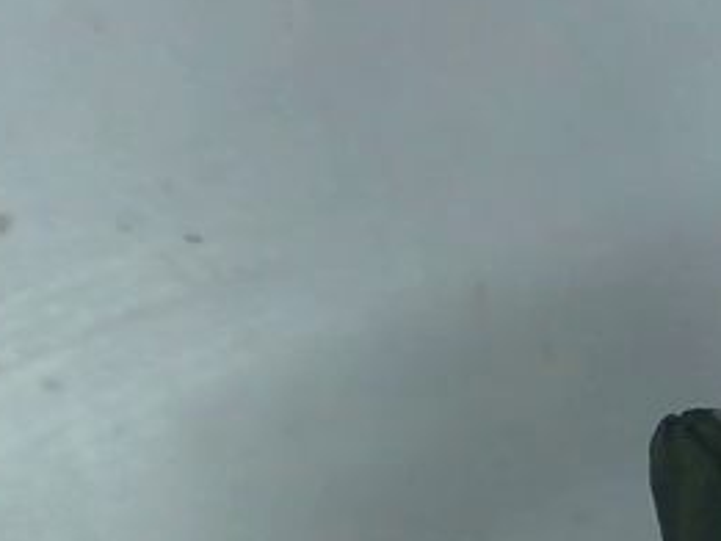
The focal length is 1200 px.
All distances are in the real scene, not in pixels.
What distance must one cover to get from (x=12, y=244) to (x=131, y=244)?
2.6 centimetres

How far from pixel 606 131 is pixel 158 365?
4.34 inches

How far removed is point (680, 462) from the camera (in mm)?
143

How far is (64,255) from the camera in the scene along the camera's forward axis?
0.262 metres

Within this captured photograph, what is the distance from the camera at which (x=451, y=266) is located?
262 mm

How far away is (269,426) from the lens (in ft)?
0.850

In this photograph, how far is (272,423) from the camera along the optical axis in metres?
0.259

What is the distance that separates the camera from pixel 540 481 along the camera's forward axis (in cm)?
25.9

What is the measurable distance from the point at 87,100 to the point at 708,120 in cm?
13.6

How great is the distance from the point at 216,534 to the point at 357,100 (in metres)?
0.099

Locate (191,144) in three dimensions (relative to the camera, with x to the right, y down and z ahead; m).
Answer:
(-0.037, -0.028, 0.263)

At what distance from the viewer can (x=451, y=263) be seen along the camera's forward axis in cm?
26.2

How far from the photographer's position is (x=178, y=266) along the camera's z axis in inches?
10.30

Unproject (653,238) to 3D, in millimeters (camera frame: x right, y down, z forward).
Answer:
(63, -7, 262)

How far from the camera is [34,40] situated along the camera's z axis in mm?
265

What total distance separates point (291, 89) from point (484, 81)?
4.2 centimetres

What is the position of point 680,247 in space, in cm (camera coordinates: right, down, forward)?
(6.9, -0.5, 26.2)

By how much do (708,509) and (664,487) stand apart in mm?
17
